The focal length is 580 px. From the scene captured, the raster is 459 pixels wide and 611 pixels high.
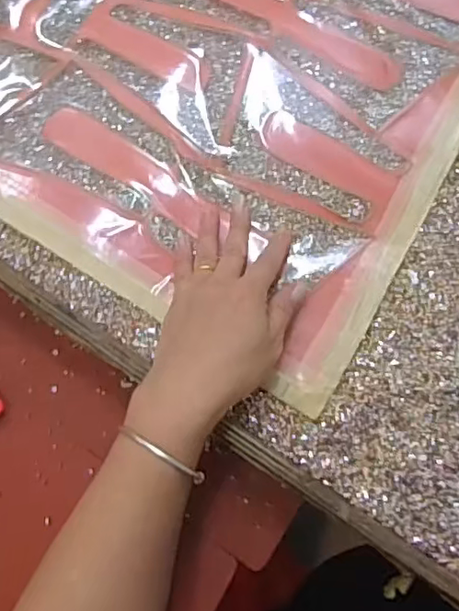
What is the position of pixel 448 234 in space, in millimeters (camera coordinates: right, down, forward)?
(169, -58, 451)

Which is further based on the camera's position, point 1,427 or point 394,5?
point 394,5

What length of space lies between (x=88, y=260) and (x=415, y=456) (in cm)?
27.0

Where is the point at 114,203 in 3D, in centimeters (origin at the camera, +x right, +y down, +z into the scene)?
(-9.2, -8.4, 45.2)

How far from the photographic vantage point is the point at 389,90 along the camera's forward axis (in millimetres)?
476

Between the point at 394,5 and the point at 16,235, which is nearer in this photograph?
the point at 16,235

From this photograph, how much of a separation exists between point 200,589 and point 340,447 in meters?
0.130

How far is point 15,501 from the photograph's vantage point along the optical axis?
42.8 cm

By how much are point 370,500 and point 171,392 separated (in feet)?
0.523

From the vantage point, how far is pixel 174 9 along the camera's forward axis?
48.5 cm

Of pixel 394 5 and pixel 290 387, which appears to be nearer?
pixel 290 387

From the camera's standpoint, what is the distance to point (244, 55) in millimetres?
479

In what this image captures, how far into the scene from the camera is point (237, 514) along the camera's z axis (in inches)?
17.13

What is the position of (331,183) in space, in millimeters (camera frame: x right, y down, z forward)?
(82, -102, 462)

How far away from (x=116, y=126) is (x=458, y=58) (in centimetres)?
30.2

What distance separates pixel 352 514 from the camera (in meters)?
0.398

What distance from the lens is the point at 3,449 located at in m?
0.436

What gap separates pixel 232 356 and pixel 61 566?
152 millimetres

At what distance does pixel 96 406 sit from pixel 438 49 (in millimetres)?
411

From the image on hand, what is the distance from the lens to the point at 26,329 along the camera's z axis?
1.459ft

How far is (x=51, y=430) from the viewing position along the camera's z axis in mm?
439
